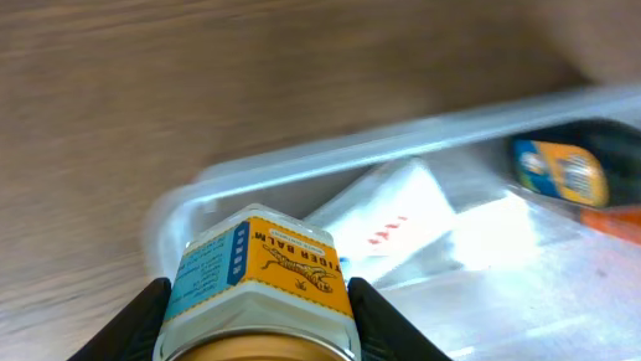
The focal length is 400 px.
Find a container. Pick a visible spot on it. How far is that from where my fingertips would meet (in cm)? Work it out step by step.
Where the fingertips would meet: at (260, 300), depth: about 9.5 cm
Container: at (258, 279), depth: about 7.6 cm
Forward = object depth - fingertip depth = 7.6 - 9.5 = -1.9 cm
Right of the fingertips: about 0.0 cm
Down from the fingertips: about -1.1 cm
Total distance = sqrt(forward^2 + right^2 + down^2) = sqrt((-1.9)^2 + 0.0^2 + (-1.1)^2) = 2.2 cm
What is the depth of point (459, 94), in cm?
26.8
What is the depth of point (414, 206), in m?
0.237
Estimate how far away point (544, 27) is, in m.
0.269
